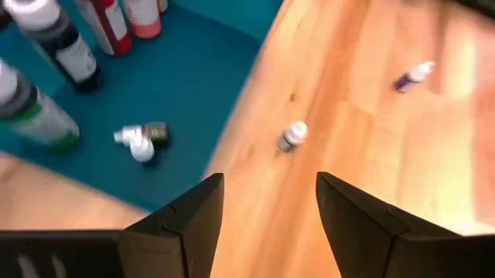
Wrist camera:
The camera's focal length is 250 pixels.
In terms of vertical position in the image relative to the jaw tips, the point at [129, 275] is further down.
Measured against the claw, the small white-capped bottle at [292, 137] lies right.
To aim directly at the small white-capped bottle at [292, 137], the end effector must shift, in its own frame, down.
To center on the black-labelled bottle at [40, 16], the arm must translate left.
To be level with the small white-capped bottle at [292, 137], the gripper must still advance 13.3 centimetres.
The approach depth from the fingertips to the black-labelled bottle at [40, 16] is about 9.7 centimetres.
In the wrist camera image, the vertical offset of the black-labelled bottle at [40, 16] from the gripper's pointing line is 7.9 centimetres up.
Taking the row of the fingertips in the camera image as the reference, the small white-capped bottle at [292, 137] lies above it.
